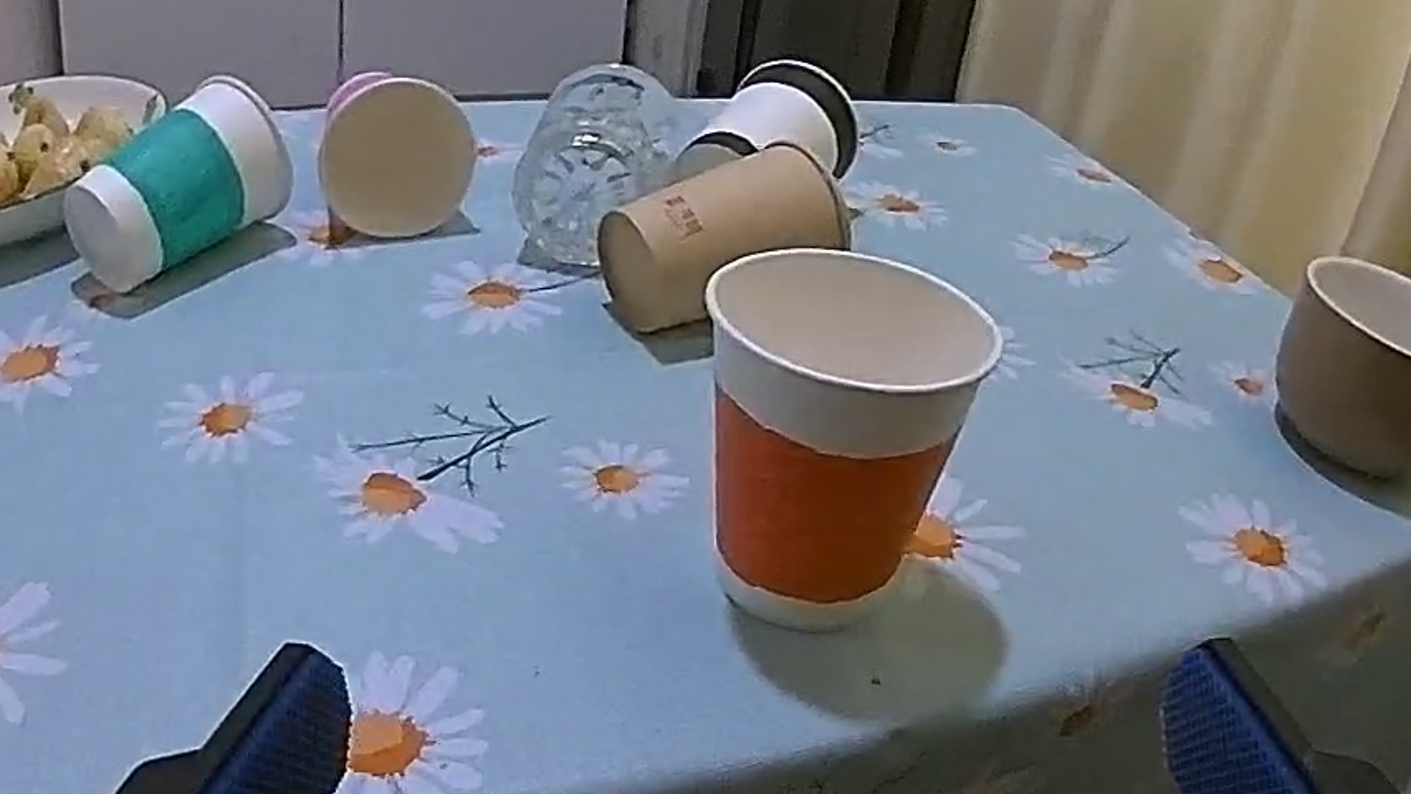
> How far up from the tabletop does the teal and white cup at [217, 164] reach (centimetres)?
about 7.0 centimeters
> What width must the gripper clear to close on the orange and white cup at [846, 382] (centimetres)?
about 6.2 centimeters
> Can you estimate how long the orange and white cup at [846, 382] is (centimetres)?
about 10.4 centimeters
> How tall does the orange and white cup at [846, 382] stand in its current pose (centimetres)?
about 9.0 centimeters
